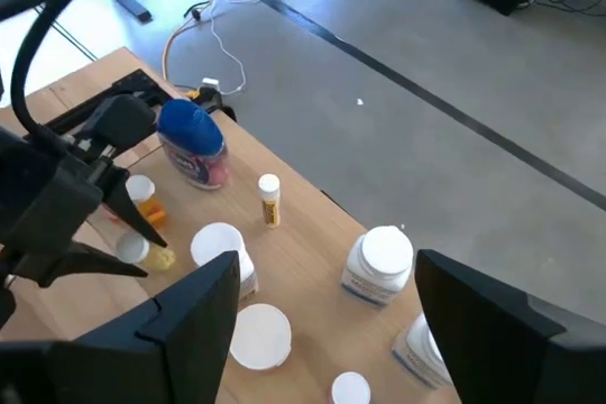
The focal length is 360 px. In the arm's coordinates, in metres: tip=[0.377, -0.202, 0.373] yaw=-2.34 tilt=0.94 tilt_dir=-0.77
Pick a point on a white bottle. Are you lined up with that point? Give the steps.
White bottle: at (379, 262)
Spot straight below the gripper: (313, 374)
Offset right in the image ≈ 0.048 m
Offset up in the image ≈ 0.064 m
Image right, in the arm's axes = (cos(yaw), sin(yaw)) = (cos(-2.34), sin(-2.34)) = (-0.696, -0.718)
Image up, in the arm's axes = (-sin(yaw), cos(yaw)) = (0.718, -0.696)
Move = offset right · image right + offset up · image up = 0.048 · (-0.696, -0.718) + 0.064 · (0.718, -0.696) = (0.013, -0.079) m
New position = tip + move = (0.377, -0.202) + (0.013, -0.079) = (0.390, -0.281) m
Length of the move = √(0.013² + (-0.079)²) = 0.080 m
Lined up (within 0.02 m)? 0.080 ≥ 0.02, so no
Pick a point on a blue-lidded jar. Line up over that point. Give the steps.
Blue-lidded jar: at (191, 135)
Spot straight below the gripper: (313, 374)
Offset right in the image ≈ -0.107 m
Offset up in the image ≈ 0.181 m
Image right, in the arm's axes = (cos(yaw), sin(yaw)) = (cos(-2.34), sin(-2.34)) = (-0.696, -0.718)
Image up, in the arm's axes = (-sin(yaw), cos(yaw)) = (0.718, -0.696)
Move = offset right · image right + offset up · image up = -0.107 · (-0.696, -0.718) + 0.181 · (0.718, -0.696) = (0.204, -0.049) m
New position = tip + move = (0.377, -0.202) + (0.204, -0.049) = (0.581, -0.251) m
Length of the move = √(0.204² + (-0.049)²) = 0.210 m
Lined up to begin with (within 0.02 m)? 0.210 ≥ 0.02, so no
